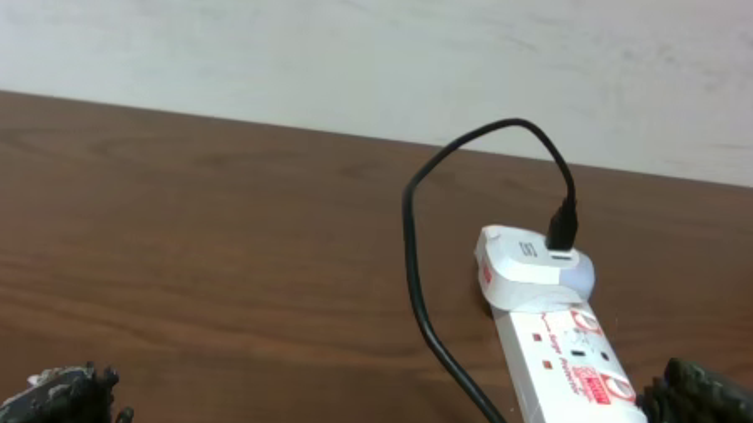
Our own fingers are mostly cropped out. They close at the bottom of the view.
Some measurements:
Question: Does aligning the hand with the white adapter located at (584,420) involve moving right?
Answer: Yes

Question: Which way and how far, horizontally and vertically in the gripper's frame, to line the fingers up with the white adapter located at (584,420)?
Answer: Right 109 millimeters / down 137 millimeters

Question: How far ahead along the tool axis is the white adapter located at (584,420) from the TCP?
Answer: 136 millimeters

